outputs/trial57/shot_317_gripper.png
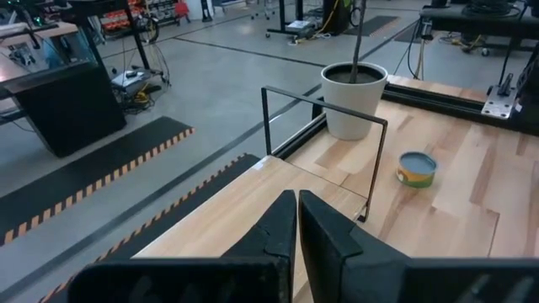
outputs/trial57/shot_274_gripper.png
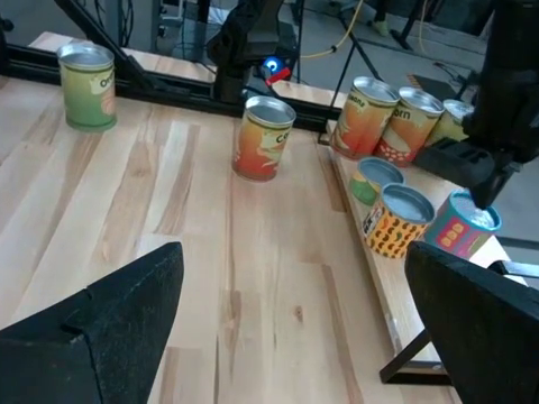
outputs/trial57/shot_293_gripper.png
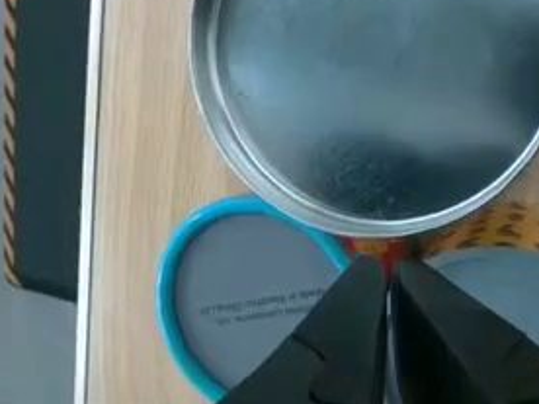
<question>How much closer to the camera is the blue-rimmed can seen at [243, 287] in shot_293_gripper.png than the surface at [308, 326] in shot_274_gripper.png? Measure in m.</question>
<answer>0.20 m</answer>
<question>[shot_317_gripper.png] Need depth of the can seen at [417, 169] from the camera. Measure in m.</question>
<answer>0.47 m</answer>
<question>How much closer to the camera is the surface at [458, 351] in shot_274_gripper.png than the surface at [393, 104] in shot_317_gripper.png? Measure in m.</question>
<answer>0.64 m</answer>
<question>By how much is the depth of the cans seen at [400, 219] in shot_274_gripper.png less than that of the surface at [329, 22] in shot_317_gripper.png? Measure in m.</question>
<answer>4.08 m</answer>
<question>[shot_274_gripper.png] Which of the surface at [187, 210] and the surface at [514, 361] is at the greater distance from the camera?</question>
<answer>the surface at [187, 210]</answer>
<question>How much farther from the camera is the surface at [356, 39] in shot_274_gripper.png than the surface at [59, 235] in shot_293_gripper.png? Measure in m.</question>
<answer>2.24 m</answer>
